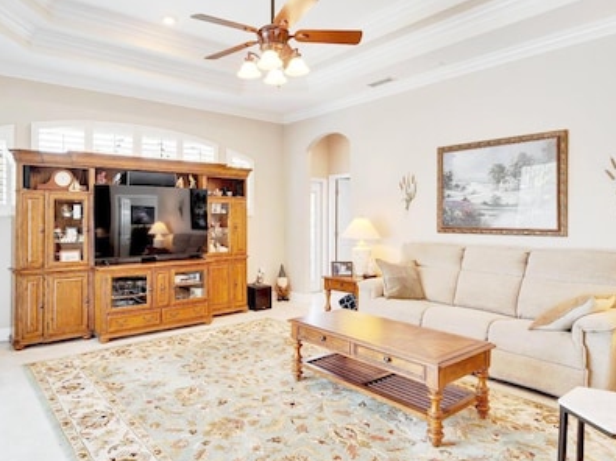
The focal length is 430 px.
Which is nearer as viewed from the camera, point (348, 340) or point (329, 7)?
point (348, 340)

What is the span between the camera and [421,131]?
560 cm

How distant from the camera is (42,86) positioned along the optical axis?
4.70 m

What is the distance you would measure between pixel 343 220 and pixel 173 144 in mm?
3617

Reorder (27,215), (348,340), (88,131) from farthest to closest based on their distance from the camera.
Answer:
(88,131) > (27,215) > (348,340)

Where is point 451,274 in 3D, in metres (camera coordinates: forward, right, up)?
(5.01, 1.53, -0.49)

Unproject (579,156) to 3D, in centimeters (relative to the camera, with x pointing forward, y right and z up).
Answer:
(449, 251, 71)

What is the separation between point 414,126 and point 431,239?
4.70 ft

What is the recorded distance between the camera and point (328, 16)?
4.44m

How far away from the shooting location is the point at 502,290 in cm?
457

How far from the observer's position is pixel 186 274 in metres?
5.42

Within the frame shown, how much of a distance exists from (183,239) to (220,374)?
224cm

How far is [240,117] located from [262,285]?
2690 millimetres

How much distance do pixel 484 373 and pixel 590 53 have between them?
3.19 meters

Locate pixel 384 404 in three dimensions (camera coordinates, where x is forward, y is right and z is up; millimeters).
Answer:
(3349, 544, -1306)

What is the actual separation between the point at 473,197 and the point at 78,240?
179 inches

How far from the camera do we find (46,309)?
4345 mm

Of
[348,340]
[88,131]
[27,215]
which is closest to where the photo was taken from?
[348,340]

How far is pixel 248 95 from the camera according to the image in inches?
238

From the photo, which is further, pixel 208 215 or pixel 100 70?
pixel 208 215

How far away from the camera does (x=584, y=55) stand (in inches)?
174

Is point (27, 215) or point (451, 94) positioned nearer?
point (27, 215)

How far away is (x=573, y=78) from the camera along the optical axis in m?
4.49
